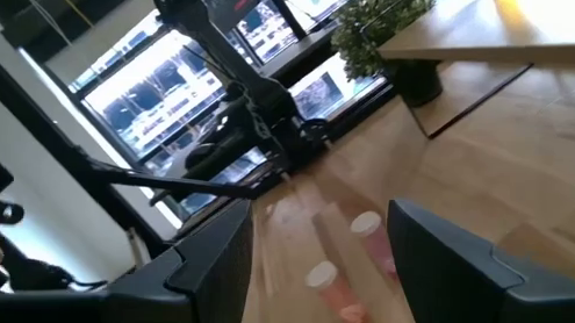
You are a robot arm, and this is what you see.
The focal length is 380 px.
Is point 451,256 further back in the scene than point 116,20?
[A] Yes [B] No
B
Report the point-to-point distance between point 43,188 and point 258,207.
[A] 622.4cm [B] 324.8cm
B
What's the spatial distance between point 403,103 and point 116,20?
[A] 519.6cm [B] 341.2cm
B
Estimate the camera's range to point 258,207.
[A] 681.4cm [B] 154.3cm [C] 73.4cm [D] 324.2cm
C
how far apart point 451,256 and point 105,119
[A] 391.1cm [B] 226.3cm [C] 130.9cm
A
